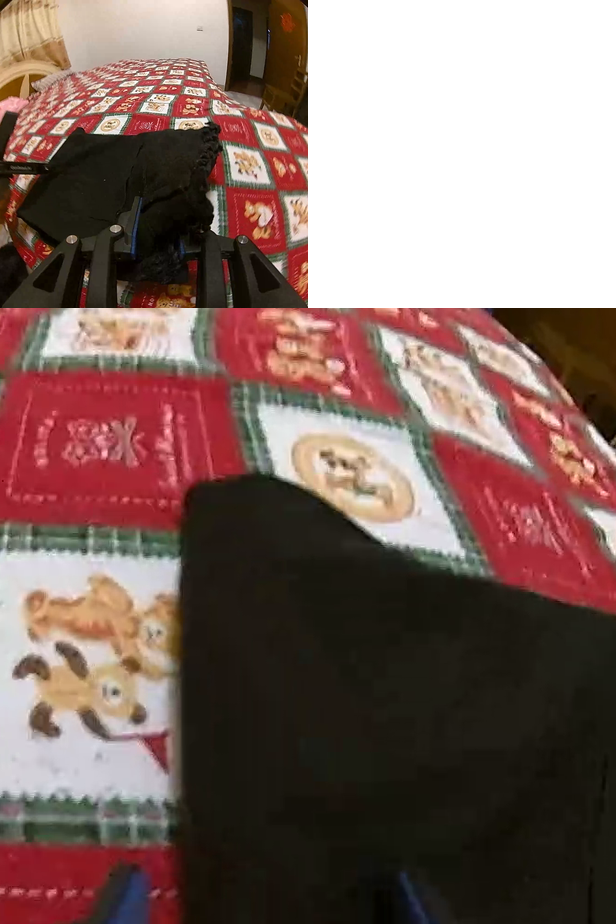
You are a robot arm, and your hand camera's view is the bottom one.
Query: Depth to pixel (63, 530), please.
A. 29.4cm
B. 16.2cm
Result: B
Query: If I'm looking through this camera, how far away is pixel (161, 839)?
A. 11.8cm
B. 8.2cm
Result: A
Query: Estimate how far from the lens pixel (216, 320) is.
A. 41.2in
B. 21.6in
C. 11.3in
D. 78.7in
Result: C
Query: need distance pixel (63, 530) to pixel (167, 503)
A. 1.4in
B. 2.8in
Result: A
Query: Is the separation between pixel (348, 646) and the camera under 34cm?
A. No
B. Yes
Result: B
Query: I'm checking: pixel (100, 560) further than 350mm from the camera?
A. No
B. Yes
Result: A
